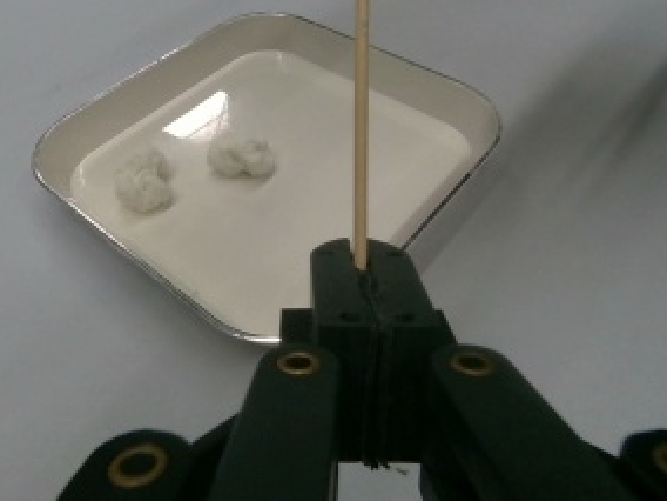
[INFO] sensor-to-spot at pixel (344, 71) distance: 253 mm
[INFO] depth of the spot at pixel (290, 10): 300 mm
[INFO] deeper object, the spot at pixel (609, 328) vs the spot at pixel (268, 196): The spot at pixel (268, 196)
